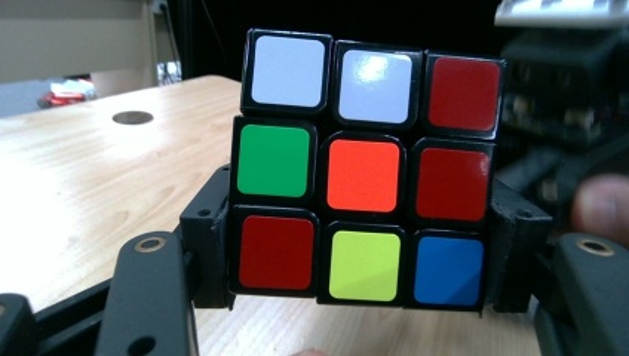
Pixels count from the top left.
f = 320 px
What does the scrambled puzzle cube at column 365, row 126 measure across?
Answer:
The span of the scrambled puzzle cube at column 365, row 126 from edge to edge is 6.4 centimeters.
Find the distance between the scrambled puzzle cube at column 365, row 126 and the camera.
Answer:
From the viewpoint of this photo, the scrambled puzzle cube at column 365, row 126 is 7.8 centimeters away.
